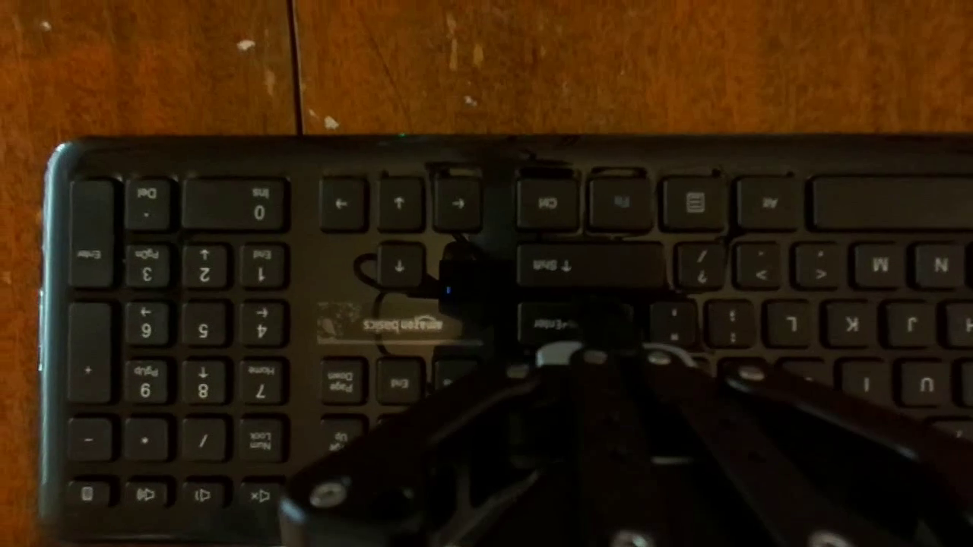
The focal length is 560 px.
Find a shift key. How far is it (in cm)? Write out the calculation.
Position in the image: (556, 264)
Endpoints: (517, 265), (665, 265)
Size in the image = 665 - 517 = 148 px
True size ≈ 4.8 cm
Distance from the camera = focal length * true size / size in the image = 560 * 4.8 / 148 = 18.2 cm
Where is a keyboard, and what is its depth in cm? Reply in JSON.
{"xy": [292, 278], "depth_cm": 18.6}
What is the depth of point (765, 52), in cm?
19.3
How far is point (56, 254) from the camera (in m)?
0.187
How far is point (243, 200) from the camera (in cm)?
18.4
